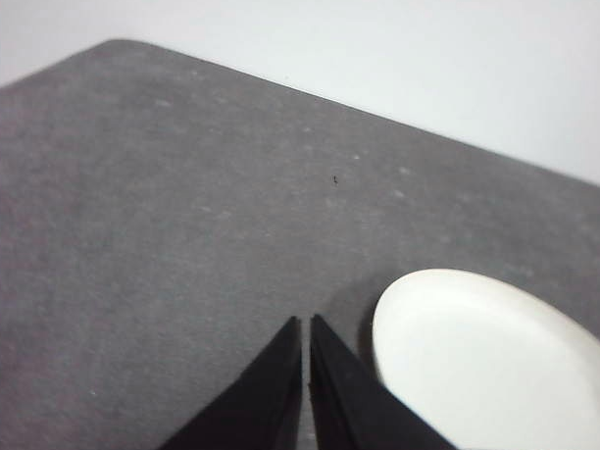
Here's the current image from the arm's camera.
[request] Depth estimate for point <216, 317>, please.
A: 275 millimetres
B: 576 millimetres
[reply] A
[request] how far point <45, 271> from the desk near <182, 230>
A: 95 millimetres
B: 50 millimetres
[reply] A
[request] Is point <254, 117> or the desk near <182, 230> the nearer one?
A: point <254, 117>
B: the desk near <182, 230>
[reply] B
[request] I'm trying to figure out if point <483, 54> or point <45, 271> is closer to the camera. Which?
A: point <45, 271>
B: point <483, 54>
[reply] A
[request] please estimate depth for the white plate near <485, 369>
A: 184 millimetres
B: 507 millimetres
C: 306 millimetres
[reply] C
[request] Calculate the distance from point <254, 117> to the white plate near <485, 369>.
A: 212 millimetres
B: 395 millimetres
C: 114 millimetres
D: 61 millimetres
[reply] B
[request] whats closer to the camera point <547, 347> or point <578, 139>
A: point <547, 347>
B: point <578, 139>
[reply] A
